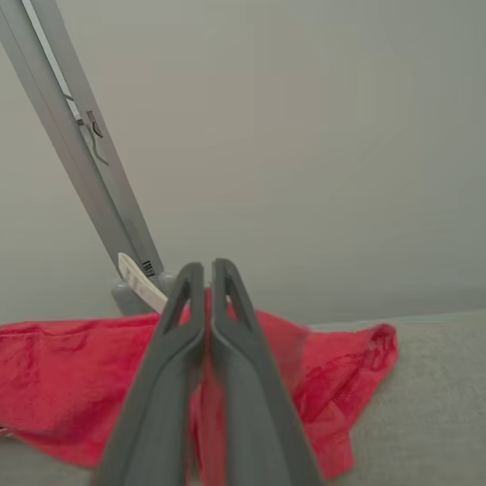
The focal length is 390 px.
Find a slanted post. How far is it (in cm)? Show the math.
Location: (52, 105)
Edges: (34, 108), (90, 84)
Size in the image = √((90 − 34)² + (108 − 84)²) = 61 px
True size ≈ 7.4 cm
Distance = focal length × true size / size in the image = 390 × 7.4 / 61 = 47.3 cm
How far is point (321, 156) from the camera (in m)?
0.443
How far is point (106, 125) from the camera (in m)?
0.475
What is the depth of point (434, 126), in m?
0.402
